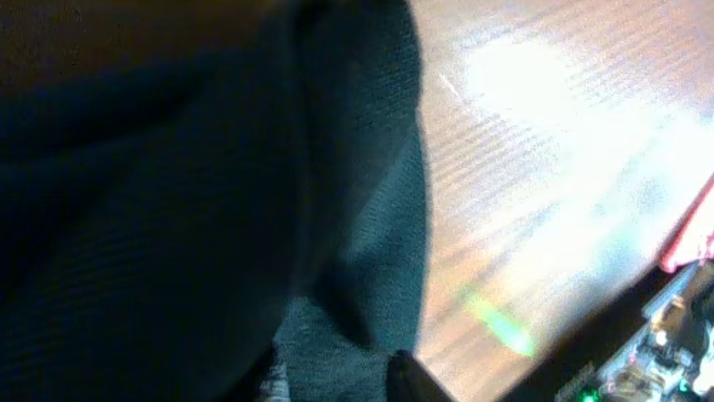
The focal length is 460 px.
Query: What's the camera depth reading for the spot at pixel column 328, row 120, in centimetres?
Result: Approximately 8.2 cm
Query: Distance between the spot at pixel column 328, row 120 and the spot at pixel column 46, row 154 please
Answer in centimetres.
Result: Approximately 4.5 cm
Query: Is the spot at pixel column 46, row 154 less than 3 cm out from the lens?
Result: No
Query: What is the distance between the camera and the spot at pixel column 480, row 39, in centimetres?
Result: Approximately 11.3 cm
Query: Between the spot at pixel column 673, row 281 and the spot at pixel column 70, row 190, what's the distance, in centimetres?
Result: Approximately 48.6 cm
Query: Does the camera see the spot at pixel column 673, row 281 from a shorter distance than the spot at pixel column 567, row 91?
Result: No
